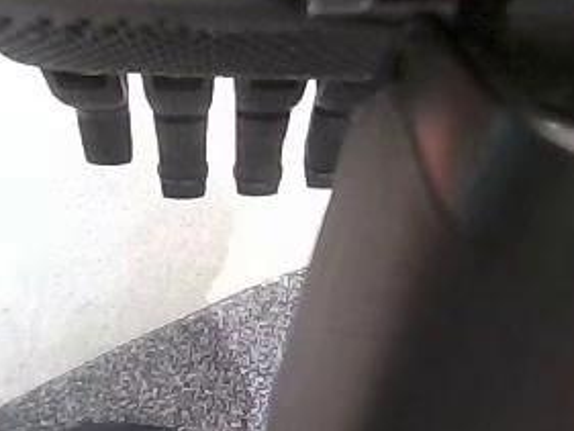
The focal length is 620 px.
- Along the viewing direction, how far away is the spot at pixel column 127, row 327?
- Roughly 0.471 m from the viewpoint.
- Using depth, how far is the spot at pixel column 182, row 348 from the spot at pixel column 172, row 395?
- I'd say 0.036 m.
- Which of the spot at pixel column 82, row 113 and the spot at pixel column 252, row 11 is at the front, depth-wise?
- The spot at pixel column 252, row 11 is nearer.
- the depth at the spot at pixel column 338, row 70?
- Around 0.076 m.
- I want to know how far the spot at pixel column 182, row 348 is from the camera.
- It's 0.476 m away.
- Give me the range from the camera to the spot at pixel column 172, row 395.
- Somewhere near 0.463 m.
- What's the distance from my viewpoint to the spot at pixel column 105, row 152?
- It's roughly 0.187 m from the lens.
